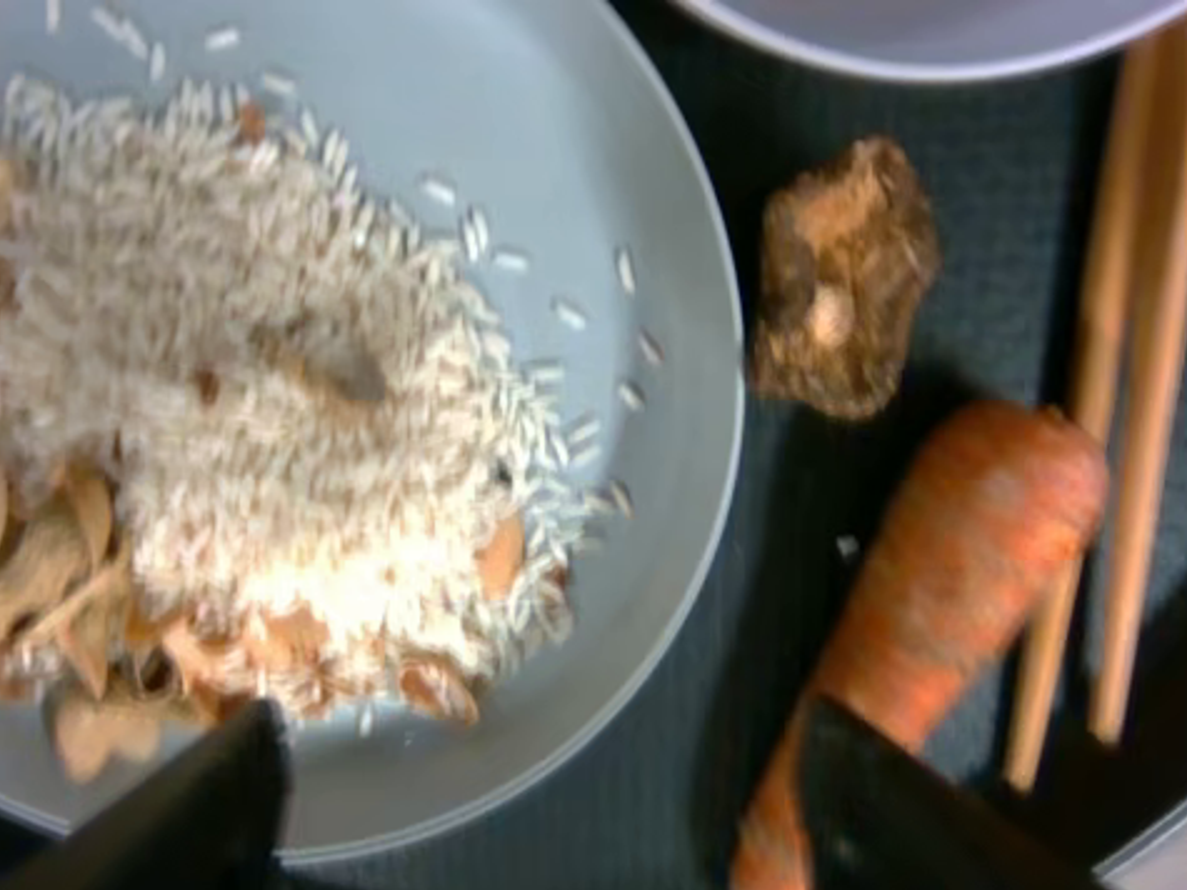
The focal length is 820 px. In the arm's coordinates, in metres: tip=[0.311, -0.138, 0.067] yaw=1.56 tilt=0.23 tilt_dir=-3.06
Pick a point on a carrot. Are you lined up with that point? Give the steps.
Carrot: pixel (990, 521)
Going straight down, the gripper lands at: (549, 541)
Gap right in the image ≈ 0.076 m
Gap up in the image ≈ 0.013 m
Image right, in the arm's axes = (cos(yaw), sin(yaw)) = (cos(1.56), sin(1.56)) = (0.011, 1.000)
Image up, in the arm's axes = (-sin(yaw), cos(yaw)) = (-1.000, 0.011)
Move = gap right × image right + gap up × image up = 0.076 × (0.011, 1.000) + 0.013 × (-1.000, 0.011) = (-0.012, 0.076) m
Target = tip + move = (0.311, -0.138) + (-0.012, 0.076) = (0.299, -0.062) m
Length of the move = √((-0.012)² + 0.076²) = 0.077 m
Lined up (within 0.02 m)? 0.077 ≥ 0.02, so no
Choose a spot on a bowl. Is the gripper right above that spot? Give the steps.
Bowl: pixel (1030, 48)
Going straight down, the gripper lands at: (549, 541)
Gap right in the image ≈ 0.061 m
Gap up in the image ≈ 0.082 m
Image right, in the arm's axes = (cos(yaw), sin(yaw)) = (cos(1.56), sin(1.56)) = (0.011, 1.000)
Image up, in the arm's axes = (-sin(yaw), cos(yaw)) = (-1.000, 0.011)
Move = gap right × image right + gap up × image up = 0.061 × (0.011, 1.000) + 0.082 × (-1.000, 0.011) = (-0.081, 0.062) m
Target = tip + move = (0.311, -0.138) + (-0.081, 0.062) = (0.230, -0.076) m
Length of the move = √((-0.081)² + 0.062²) = 0.102 m
Lined up (within 0.02 m)? 0.102 ≥ 0.02, so no
